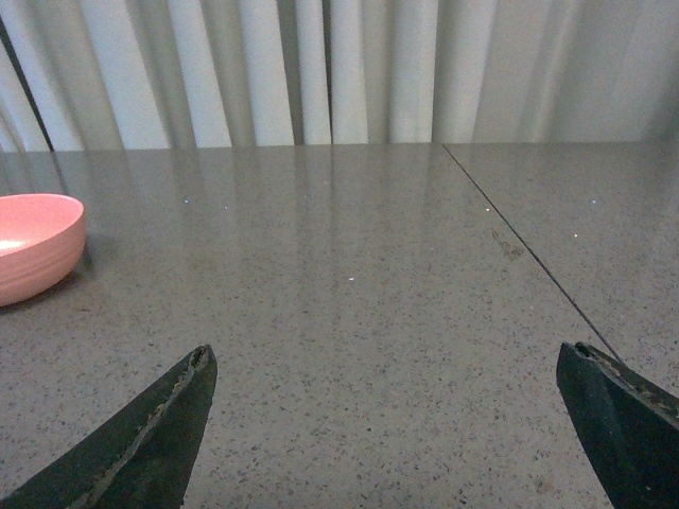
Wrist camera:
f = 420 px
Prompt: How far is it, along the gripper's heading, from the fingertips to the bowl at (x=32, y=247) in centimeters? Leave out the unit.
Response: 17.8

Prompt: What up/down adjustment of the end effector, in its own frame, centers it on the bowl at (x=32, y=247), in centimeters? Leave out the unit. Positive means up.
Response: -6.8

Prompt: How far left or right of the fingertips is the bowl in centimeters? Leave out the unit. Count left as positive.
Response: 22.1

